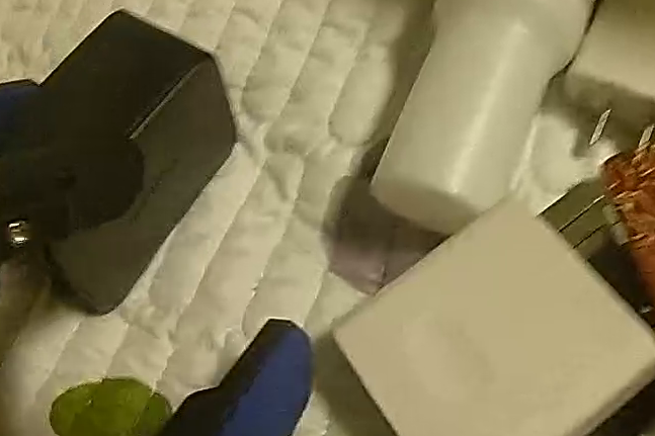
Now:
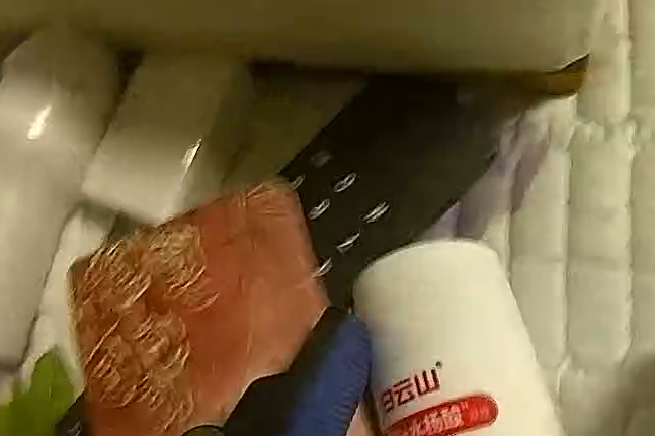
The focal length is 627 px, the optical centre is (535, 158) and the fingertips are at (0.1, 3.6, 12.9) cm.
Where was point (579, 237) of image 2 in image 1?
out of view
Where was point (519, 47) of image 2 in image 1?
out of view
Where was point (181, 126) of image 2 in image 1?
out of view
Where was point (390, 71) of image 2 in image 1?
out of view
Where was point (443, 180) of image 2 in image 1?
out of view
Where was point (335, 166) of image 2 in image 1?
out of view
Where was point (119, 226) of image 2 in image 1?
[615, 116]
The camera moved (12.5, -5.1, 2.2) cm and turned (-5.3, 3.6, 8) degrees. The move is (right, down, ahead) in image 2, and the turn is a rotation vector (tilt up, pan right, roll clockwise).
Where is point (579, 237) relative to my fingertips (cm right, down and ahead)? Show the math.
Match in image 1: out of view, so can't triangulate
Estimated depth ≈ 14.5 cm
Right of the camera = (x - centre x) · depth / focal length = (579 - 535) · 14.5 / 627 = 1.0 cm
Down from the camera = (y - centre y) · depth / focal length = (237 - 158) · 14.5 / 627 = 1.8 cm
Offset = (right, down, depth) - fingertips = (1.0, 1.8, 14.5) - (0.1, 3.6, 12.9) = (0.9, -1.8, 1.6) cm
If I closed now, would that point be between the fingertips? no
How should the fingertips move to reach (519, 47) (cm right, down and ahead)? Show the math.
Match in image 1: out of view, so can't triangulate
Estimated depth ≈ 13.8 cm
Right of the camera = (x - centre x) · depth / focal length = (519 - 535) · 13.8 / 627 = -0.4 cm
Down from the camera = (y - centre y) · depth / focal length = (47 - 158) · 13.8 / 627 = -2.4 cm
Offset = (right, down, depth) - fingertips = (-0.4, -2.4, 13.8) - (0.1, 3.6, 12.9) = (-0.5, -6.0, 0.9) cm
If I closed now, would that point be between the fingertips? no
